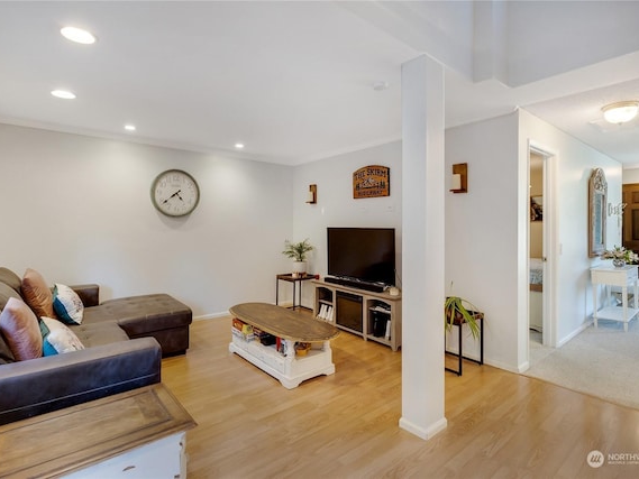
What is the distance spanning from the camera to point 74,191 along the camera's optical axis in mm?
3675

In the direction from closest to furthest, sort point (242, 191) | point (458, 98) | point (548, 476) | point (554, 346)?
point (548, 476) < point (458, 98) < point (554, 346) < point (242, 191)

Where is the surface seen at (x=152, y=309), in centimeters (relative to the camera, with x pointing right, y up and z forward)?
(-165, -68, 329)

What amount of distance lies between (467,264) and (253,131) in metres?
2.67

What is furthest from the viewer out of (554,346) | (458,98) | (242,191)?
(242,191)

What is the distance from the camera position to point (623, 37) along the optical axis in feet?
6.70

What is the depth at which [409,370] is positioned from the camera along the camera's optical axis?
2144mm

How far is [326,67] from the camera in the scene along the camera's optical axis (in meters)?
2.27

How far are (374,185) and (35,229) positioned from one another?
3.79 metres

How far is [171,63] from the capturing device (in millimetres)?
2222

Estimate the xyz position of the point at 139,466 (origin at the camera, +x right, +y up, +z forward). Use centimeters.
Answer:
(-69, -87, 128)

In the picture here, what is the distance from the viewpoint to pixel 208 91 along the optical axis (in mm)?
2689

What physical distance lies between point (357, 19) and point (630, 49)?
164 cm

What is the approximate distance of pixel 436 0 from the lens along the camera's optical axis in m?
2.10

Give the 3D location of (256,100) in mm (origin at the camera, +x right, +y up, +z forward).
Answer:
(-538, 1190, 2878)

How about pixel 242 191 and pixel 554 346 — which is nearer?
pixel 554 346

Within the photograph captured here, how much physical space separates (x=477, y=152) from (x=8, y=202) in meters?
4.62

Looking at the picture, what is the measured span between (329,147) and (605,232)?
4.14 m

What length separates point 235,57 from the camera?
2.15 meters

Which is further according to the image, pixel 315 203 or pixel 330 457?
pixel 315 203

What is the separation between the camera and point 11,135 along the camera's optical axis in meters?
3.33

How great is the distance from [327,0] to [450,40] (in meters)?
1.03
